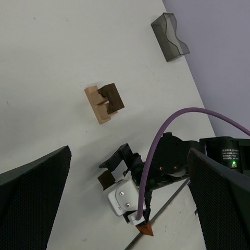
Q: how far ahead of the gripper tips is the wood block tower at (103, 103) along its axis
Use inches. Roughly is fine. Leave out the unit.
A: 10
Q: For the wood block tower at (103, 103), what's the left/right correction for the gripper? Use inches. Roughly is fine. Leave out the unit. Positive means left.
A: +3
